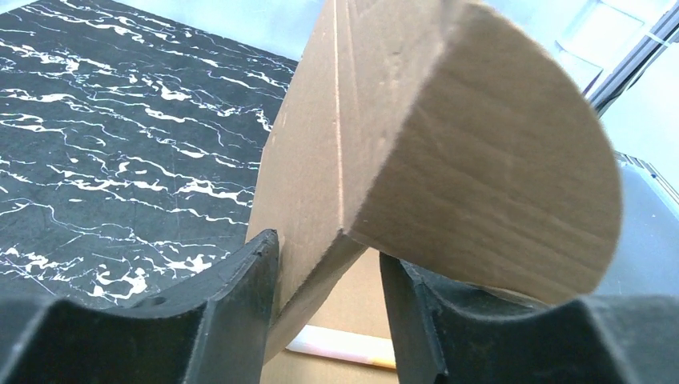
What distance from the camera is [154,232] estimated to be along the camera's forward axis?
341mm

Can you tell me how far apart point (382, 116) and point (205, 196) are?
345 millimetres

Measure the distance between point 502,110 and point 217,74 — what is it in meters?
0.581

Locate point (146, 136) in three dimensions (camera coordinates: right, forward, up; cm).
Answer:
(-23.2, 42.8, 7.3)

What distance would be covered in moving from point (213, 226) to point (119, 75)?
11.98 inches

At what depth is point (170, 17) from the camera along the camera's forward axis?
669 millimetres

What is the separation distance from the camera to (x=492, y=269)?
8.9 cm

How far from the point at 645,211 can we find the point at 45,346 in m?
0.905

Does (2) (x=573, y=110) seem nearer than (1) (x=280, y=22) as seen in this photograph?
Yes

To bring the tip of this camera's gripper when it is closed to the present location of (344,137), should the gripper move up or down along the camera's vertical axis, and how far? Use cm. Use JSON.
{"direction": "up", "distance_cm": 3.5}

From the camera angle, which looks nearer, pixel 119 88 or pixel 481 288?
pixel 481 288

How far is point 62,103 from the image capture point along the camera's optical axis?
0.425 m

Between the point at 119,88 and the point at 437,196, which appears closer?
the point at 437,196

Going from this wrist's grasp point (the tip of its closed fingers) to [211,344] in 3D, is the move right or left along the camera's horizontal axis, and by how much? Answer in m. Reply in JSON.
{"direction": "left", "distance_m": 0.021}

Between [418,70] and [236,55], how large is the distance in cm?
63.9

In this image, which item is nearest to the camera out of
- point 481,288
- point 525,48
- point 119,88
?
point 525,48

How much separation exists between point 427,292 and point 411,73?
50 mm

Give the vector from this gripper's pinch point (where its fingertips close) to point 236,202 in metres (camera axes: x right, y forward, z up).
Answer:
(-0.108, 0.248, 0.009)

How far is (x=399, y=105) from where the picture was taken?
7.6 cm

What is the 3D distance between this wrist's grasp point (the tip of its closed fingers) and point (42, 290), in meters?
0.271

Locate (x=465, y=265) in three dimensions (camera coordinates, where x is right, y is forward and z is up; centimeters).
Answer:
(3.4, 8.9, -1.8)

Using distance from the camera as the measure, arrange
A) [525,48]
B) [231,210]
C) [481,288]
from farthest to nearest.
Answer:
[231,210]
[481,288]
[525,48]

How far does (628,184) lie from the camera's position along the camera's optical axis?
28.89 inches

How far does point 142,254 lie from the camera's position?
0.322m

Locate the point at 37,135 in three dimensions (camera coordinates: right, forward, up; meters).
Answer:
(-0.330, 0.380, 0.067)

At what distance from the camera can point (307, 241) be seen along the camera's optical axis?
0.116 meters

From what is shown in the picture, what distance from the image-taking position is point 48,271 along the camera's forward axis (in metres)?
0.287
